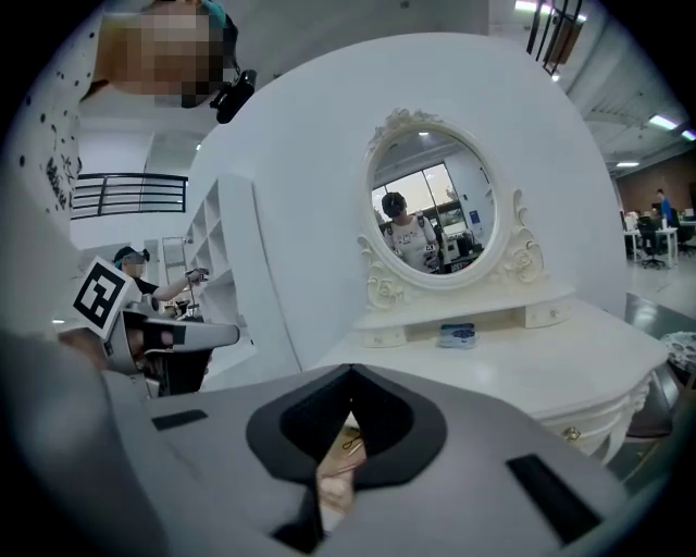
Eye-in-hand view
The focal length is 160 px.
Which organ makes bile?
The liver
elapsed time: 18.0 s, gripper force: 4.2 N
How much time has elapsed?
The elapsed time is 18.0 s.
Is it the case that the spot at (239, 262) lies farther from the camera than the spot at (297, 362)?
nope
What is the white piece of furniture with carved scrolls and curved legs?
A dressing table
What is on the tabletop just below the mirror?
It is a small blue packet.
Which is farther out, the spot at (457, 333) or the spot at (492, 339)?
spot at (457, 333)
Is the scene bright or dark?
Bright
